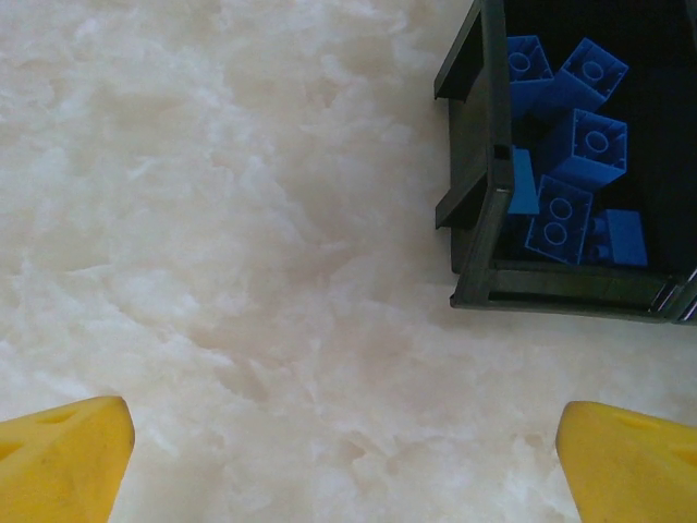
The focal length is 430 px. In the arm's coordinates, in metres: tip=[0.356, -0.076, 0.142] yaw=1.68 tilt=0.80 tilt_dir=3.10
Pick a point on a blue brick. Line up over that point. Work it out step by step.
Blue brick: pixel (582, 153)
Where the gripper would land: (303, 415)
Offset right in the picture ≈ 0.144 m
Offset up in the picture ≈ 0.136 m
Picture right, in the arm's axes = (cos(yaw), sin(yaw)) = (cos(1.68), sin(1.68)) = (-0.109, 0.994)
Picture up, in the arm's axes = (-sin(yaw), cos(yaw)) = (-0.994, -0.109)
Move = offset right × picture right + offset up × picture up = 0.144 × (-0.109, 0.994) + 0.136 × (-0.994, -0.109) = (-0.151, 0.128) m
Target = tip + move = (0.356, -0.076) + (-0.151, 0.128) = (0.205, 0.052) m
Distance to move = √((-0.151)² + 0.128²) = 0.198 m
Lined up already (within 0.02 m)? 0.198 ≥ 0.02, so no
